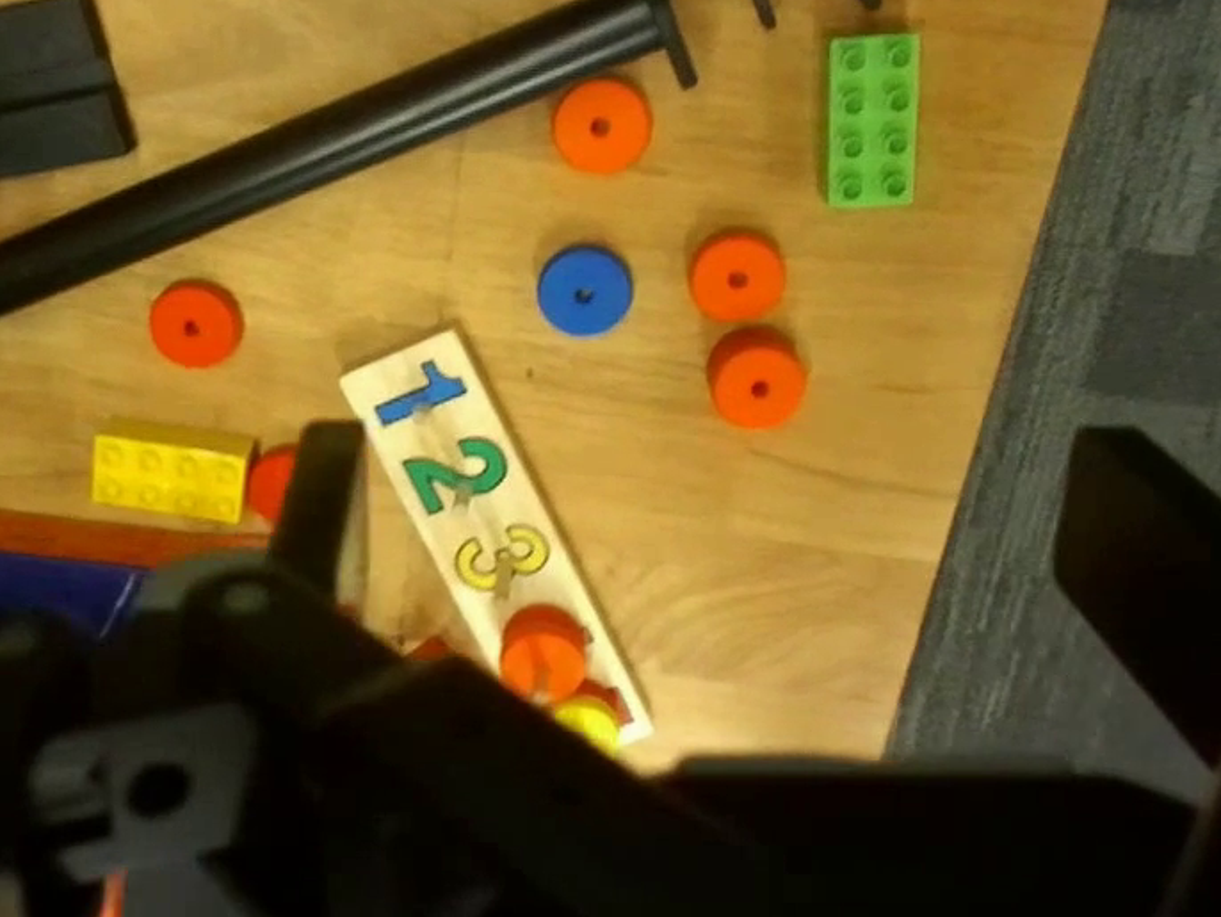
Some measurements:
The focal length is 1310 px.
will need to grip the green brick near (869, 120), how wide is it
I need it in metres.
0.035 metres.
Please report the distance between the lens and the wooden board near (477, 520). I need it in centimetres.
56.0 centimetres.
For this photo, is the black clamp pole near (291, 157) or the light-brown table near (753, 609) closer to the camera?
The black clamp pole.
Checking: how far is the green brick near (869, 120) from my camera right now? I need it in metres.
0.479 metres.
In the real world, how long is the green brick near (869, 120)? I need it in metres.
0.064 metres.
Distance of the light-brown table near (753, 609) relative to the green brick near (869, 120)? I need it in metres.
0.228 metres.
